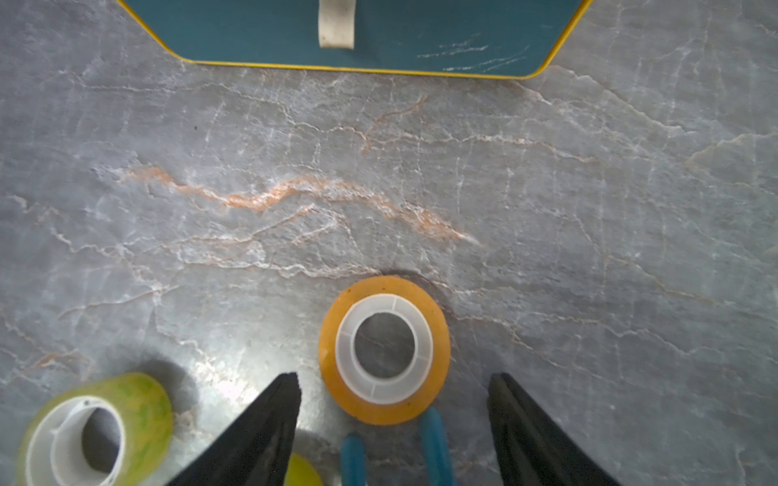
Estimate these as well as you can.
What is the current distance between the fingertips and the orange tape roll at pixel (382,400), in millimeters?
roughly 17 mm
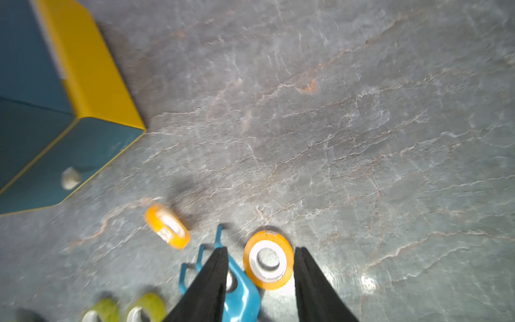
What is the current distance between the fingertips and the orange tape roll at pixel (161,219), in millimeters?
roughly 138 mm
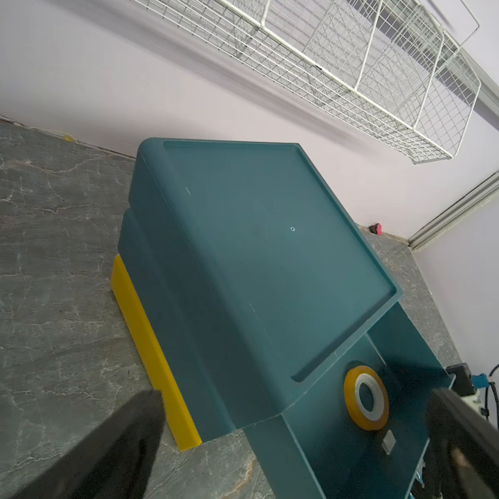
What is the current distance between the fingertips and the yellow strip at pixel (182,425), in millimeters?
roughly 242 mm
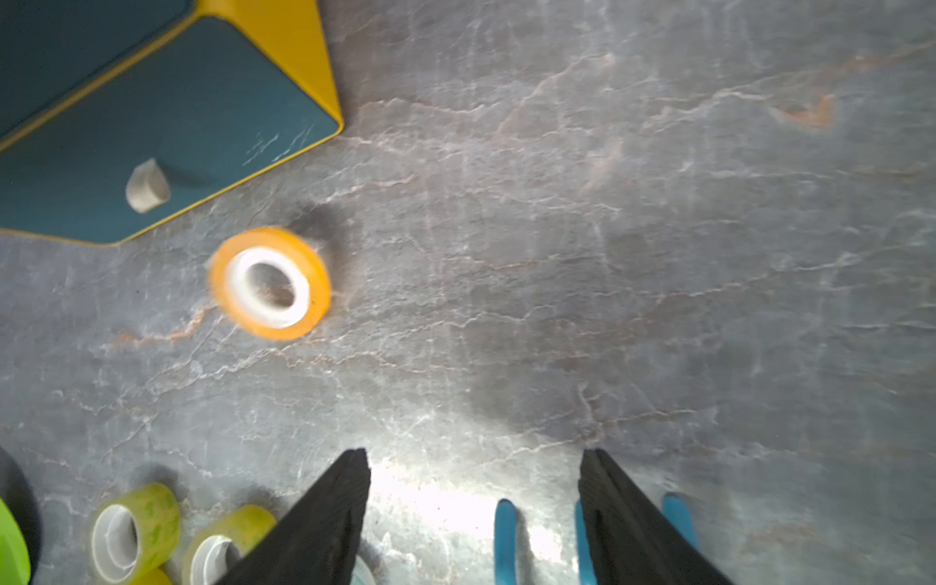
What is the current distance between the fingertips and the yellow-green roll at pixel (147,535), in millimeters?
roughly 201 mm
